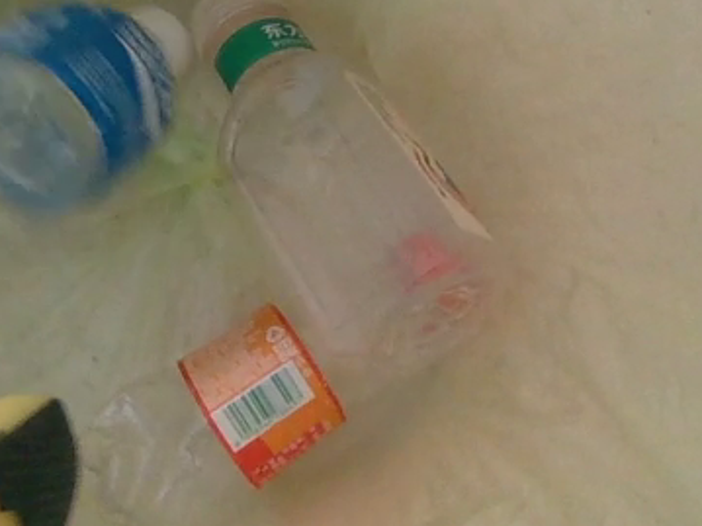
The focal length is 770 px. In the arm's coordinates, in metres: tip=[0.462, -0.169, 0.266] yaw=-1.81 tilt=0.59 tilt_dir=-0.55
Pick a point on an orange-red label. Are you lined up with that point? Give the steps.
Orange-red label: at (266, 397)
Going straight down, the gripper lands at: (306, 303)
Error right in the image ≈ -0.015 m
Error up in the image ≈ -0.031 m
Image right, in the arm's axes = (cos(yaw), sin(yaw)) = (cos(-1.81), sin(-1.81)) = (-0.237, -0.972)
Image up, in the arm's axes = (-sin(yaw), cos(yaw)) = (0.972, -0.237)
Move = error right × image right + error up × image up = -0.015 × (-0.237, -0.972) + (-0.031) × (0.972, -0.237) = (-0.027, 0.022) m
New position = tip + move = (0.462, -0.169) + (-0.027, 0.022) = (0.435, -0.147) m
Distance to move = √((-0.027)² + 0.022²) = 0.035 m
Lined up (within 0.02 m)? 0.035 ≥ 0.02, so no
